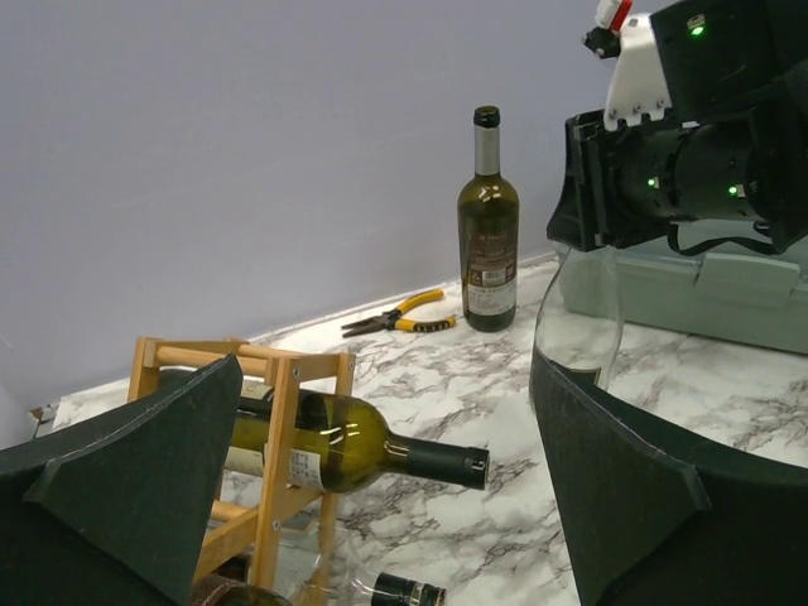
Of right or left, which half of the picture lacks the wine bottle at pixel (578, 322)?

left

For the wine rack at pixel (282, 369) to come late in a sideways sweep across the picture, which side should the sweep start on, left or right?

right

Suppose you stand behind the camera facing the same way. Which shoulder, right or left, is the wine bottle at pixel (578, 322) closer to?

right

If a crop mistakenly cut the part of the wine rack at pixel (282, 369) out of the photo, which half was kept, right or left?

right

